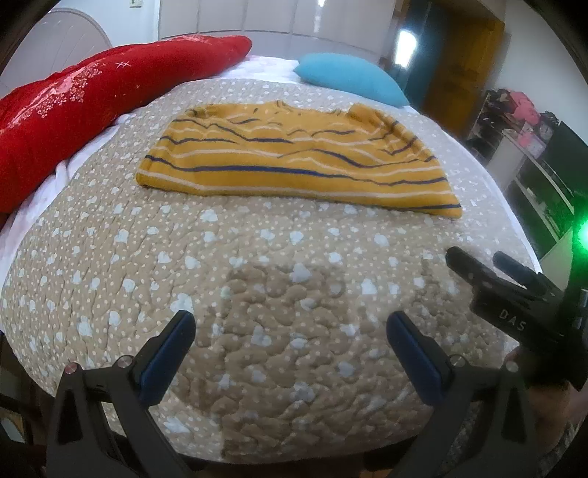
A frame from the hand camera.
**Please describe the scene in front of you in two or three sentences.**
I am facing a bed with a speckled beige cover, and a folded yellow cloth with dark and pale stripes lies on it. A blue-green pillow and a long red padded bundle are towards the far side and the left. Black gripper fingers show at the lower edge, another black robotic part is on the right, and a rack of belongings stands beside the bed.

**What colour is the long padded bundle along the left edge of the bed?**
Dark red

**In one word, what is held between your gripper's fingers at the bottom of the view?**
Nothing

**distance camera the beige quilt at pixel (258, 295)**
About 17.0 cm.

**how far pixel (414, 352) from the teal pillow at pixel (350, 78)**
About 87.5 cm.

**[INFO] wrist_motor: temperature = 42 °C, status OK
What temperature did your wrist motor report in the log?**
The wrist motor reported a temperature of 42 °C.

